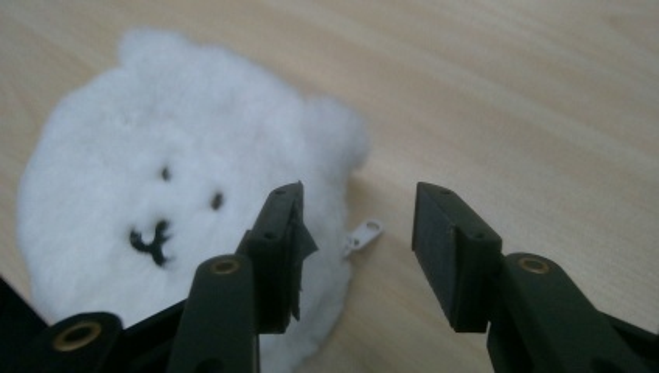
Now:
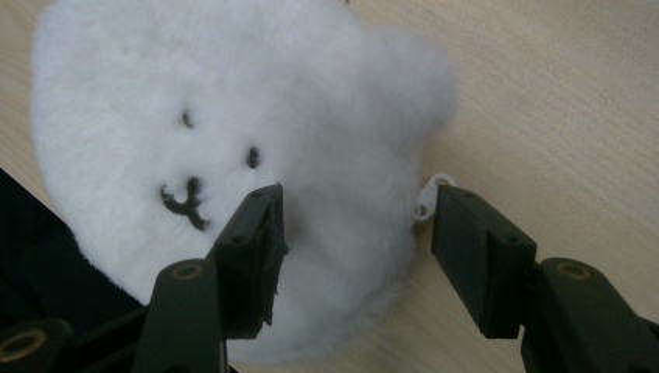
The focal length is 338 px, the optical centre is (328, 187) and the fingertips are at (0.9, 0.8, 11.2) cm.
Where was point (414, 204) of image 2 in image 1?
[349, 236]
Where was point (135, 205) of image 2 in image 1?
[103, 244]
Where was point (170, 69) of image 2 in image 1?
[159, 134]
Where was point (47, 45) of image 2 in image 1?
[62, 117]
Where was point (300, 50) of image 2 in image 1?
[260, 115]
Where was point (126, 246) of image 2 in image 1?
[85, 283]
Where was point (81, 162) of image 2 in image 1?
[62, 207]
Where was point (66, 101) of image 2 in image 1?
[63, 158]
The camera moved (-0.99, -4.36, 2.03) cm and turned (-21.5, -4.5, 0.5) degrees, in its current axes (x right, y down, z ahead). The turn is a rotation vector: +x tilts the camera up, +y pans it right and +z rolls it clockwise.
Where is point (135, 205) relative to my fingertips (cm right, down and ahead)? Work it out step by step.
Same point in image 1: (103, 244)
Lens distortion: small
Without the rotation = (103, 244) rotated by (21.5, 4.5, -0.5) degrees = (138, 118)
Disparity in y = 118 − 205 = -87 px
Pixels from centre = 118 − 187 = -69 px
Depth = (focal length × move down − pixels from centre × move ahead) ÷ disparity = (338 × (-4.36) − (-69) × 2.03) ÷ (-87) = (-1473.68 − (-140.07)) ÷ (-87) = -1333.61 ÷ (-87) = 15.3 cm
Right of the camera = (x − centre x) × depth ÷ focal length = (135 − 328) × 15.3 ÷ 338 = -8.7 cm
Down from the camera = (y − centre y) × depth ÷ focal length = (205 − 187) × 15.3 ÷ 338 = 0.8 cm
Offset = (right, down, depth) − fingertips = (-8.7, 0.8, 15.3) − (0.9, 0.8, 11.2) = (-9.6, 0.0, 4.1) cm
Between the fingers? no
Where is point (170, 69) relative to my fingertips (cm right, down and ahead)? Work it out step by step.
Same point in image 1: (159, 134)
Lens distortion: small
Without the rotation = (159, 134) rotated by (21.5, 4.5, -0.5) degrees = (169, -5)
Disparity in y = -5 − 69 = -74 px
Pixels from centre = -5 − 187 = -192 px
Depth = (focal length × move down − pixels from centre × move ahead) ÷ disparity = (338 × (-4.36) − (-192) × 2.03) ÷ (-74) = (-1473.68 − (-389.76)) ÷ (-74) = -1083.92 ÷ (-74) = 14.6 cm
Right of the camera = (x − centre x) × depth ÷ focal length = (170 − 328) × 14.6 ÷ 338 = -6.8 cm
Down from the camera = (y − centre y) × depth ÷ focal length = (69 − 187) × 14.6 ÷ 338 = -5.1 cm
Offset = (right, down, depth) − fingertips = (-6.8, -5.1, 14.6) − (0.9, 0.8, 11.2) = (-7.7, -5.9, 3.4) cm
Between the fingers? no
